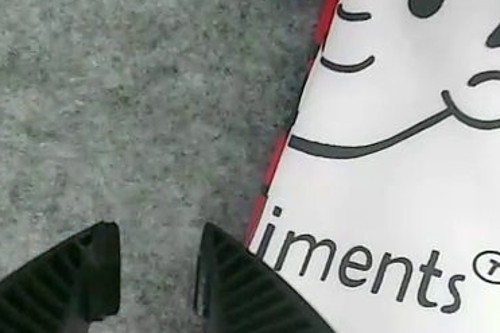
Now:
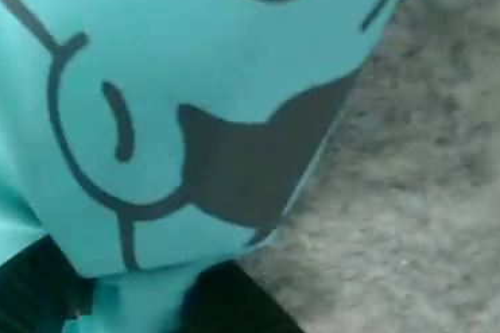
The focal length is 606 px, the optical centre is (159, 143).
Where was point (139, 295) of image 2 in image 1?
out of view
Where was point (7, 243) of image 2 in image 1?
out of view
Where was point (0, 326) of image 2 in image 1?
on the gripper
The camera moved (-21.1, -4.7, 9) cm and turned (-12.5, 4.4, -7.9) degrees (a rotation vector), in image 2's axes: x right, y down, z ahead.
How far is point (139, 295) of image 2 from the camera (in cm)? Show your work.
In image 1: out of view, so can't triangulate
Depth ~ 11.3 cm
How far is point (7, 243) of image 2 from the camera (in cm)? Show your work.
In image 1: out of view, so can't triangulate
Depth ~ 12.4 cm
